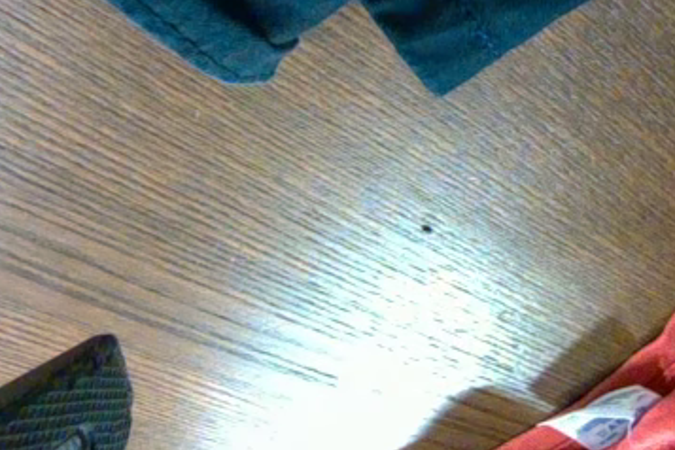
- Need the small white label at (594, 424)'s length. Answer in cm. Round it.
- Approximately 3 cm.
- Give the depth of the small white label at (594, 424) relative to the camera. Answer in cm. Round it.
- Approximately 20 cm.
